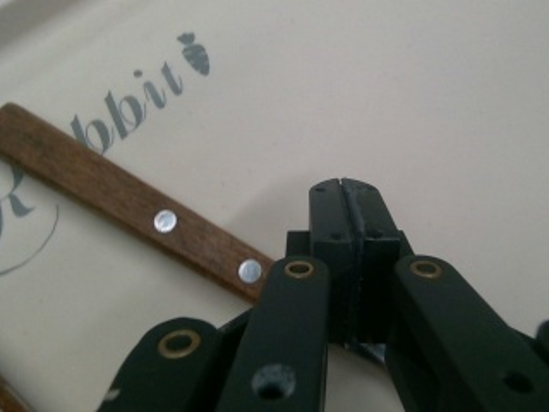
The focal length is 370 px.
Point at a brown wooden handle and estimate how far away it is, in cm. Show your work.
Position in the image: (14, 134)
Opposite edges: (114, 220), (137, 179)
Size in pixels = sqrt((137 - 114)^2 + (220 - 179)^2) = 47 px
Real size: about 1.4 cm
Depth = focal length * real size / size in pixels = 370 * 1.4 / 47 = 11.0 cm
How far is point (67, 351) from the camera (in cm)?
9.8
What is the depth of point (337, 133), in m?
0.132
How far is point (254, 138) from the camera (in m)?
0.127
